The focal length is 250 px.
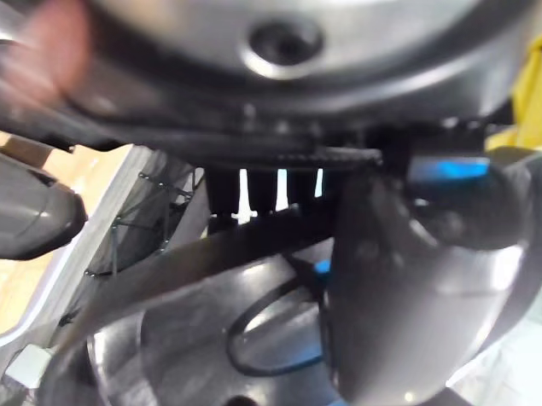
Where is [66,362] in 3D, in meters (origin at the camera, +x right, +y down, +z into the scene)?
(-0.056, 0.044, 0.070)

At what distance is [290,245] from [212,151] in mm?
40

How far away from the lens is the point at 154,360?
9.0cm

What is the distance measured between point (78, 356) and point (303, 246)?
2.83 inches

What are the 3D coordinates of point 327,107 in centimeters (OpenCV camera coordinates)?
(1.4, -2.3, 6.2)

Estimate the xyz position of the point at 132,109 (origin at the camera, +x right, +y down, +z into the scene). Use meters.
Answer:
(-0.037, -0.025, 0.072)

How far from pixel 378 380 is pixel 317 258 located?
0.039m

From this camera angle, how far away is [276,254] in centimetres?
8.3

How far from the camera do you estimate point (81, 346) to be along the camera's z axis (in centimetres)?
7.1

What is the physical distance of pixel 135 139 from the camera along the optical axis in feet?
0.279

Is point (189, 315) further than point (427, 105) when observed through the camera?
Yes

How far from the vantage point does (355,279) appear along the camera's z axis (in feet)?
0.204

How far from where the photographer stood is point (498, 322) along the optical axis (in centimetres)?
14.4

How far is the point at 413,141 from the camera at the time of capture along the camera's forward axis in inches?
2.52

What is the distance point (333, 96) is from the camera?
0.060 meters

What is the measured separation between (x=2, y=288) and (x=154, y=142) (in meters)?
0.523

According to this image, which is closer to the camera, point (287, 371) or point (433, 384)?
point (433, 384)

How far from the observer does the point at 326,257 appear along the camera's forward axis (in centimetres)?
8.3

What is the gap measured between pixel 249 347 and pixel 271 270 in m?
0.035

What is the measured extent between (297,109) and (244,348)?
0.087 meters
